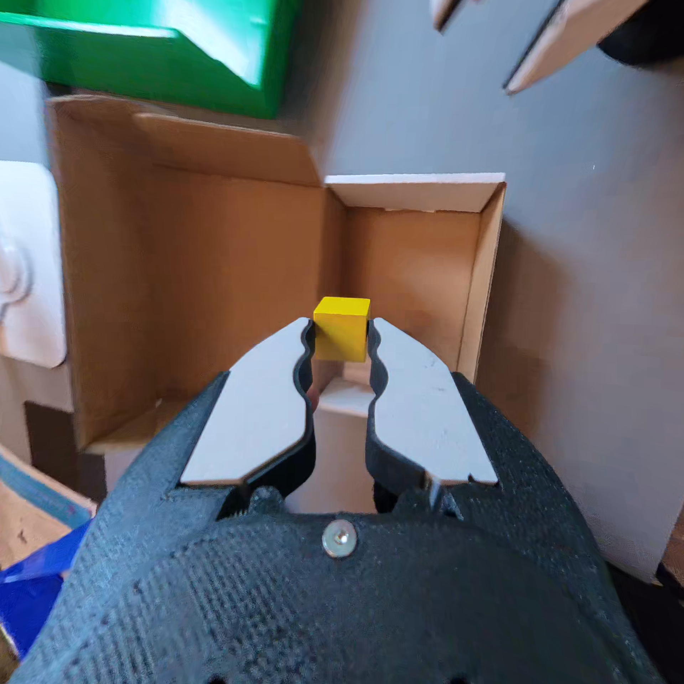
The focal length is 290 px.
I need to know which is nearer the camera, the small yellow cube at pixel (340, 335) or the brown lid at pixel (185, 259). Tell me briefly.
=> The small yellow cube is nearer.
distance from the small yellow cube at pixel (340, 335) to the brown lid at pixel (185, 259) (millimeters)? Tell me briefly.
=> Around 115 mm, point to point.
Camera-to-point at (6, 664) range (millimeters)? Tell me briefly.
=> 2199 mm, roughly.
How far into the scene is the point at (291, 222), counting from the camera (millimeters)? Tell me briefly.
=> Roughly 184 mm.
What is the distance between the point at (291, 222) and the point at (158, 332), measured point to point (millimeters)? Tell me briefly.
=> Approximately 109 mm.
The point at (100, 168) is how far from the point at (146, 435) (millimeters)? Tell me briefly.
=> Roughly 136 mm in a straight line.
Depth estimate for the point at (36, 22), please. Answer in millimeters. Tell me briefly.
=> Its depth is about 161 mm.
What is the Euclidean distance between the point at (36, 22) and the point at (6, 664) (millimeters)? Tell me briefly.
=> My estimate is 4114 mm.
